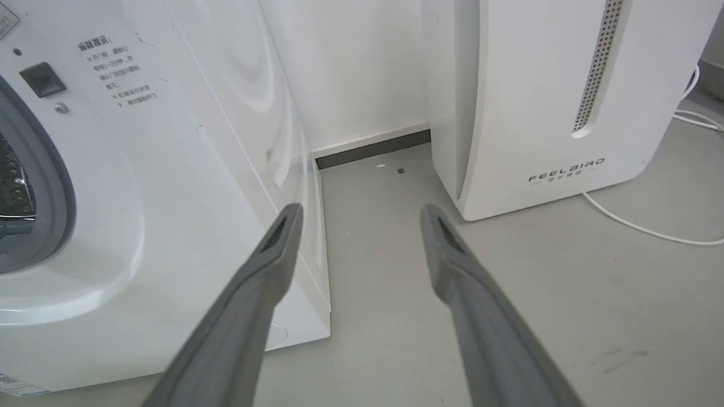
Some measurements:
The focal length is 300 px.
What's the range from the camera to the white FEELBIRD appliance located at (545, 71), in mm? 400
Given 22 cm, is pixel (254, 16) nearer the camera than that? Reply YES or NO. NO
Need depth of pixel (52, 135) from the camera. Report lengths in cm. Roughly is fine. 23
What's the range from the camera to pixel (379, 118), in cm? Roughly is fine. 82
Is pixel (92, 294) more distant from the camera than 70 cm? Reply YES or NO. NO
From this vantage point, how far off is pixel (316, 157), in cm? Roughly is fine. 87
